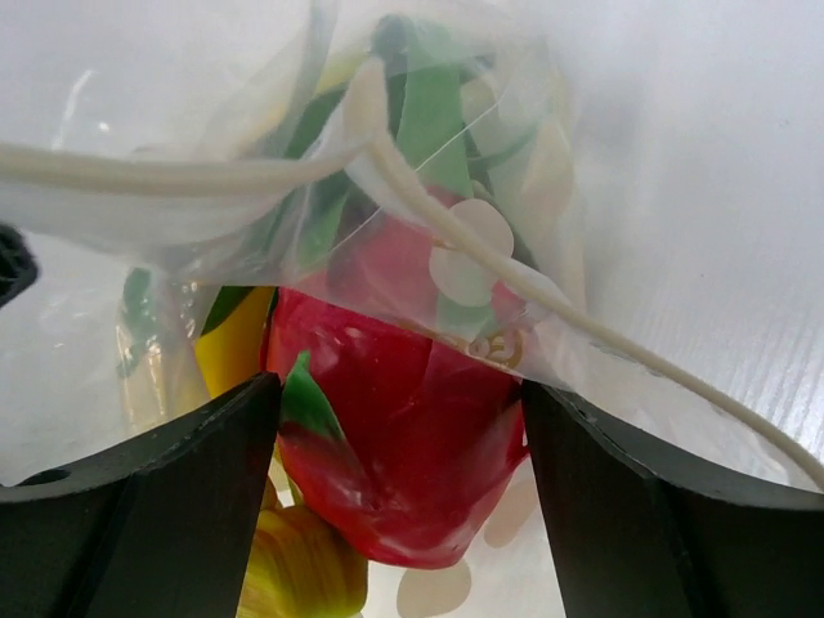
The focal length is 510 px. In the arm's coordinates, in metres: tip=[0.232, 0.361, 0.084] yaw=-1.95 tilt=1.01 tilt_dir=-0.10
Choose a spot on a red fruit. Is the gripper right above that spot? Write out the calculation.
Red fruit: pixel (399, 449)
Going straight down, the gripper lands at: (399, 381)
Offset right in the image ≈ 0.010 m
Offset up in the image ≈ -0.014 m
Image right, in the arm's axes = (cos(yaw), sin(yaw)) = (cos(-1.95), sin(-1.95)) = (-0.370, -0.929)
Image up, in the arm's axes = (-sin(yaw), cos(yaw)) = (0.929, -0.370)
Move = offset right * image right + offset up * image up = 0.010 * (-0.370, -0.929) + (-0.014) * (0.929, -0.370) = (-0.017, -0.004) m
New position = tip + move = (0.232, 0.361) + (-0.017, -0.004) = (0.215, 0.357) m
Distance to move = sqrt((-0.017)^2 + (-0.004)^2) = 0.017 m
Lined up (within 0.02 m)? 0.017 < 0.02, so yes
